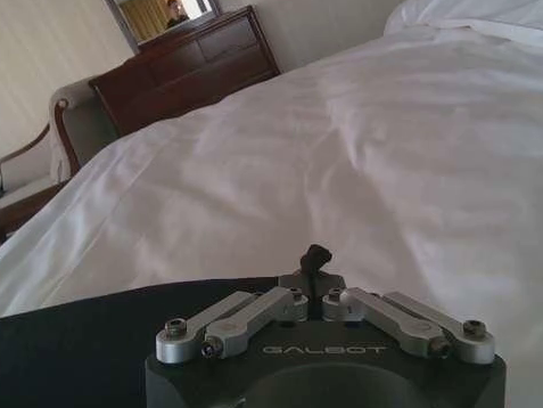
Work out how far the spot at pixel (132,196) is from the camera's viewpoint. No need to be exact. 0.8 meters
The spot at pixel (239,74) from the spot at pixel (132,196), distance? No need to be exact. 2.2 meters
Depth reading at the spot at pixel (184,170)? No need to be exact. 0.8 meters
Is it the spot at pixel (239,74) or the spot at pixel (377,233) that's closer to the camera? The spot at pixel (377,233)
Range to the spot at pixel (315,29)? No need to be exact. 3.2 meters
Checking: how far is the spot at pixel (223,68) from my camera right now? No need to be exact. 2.8 meters
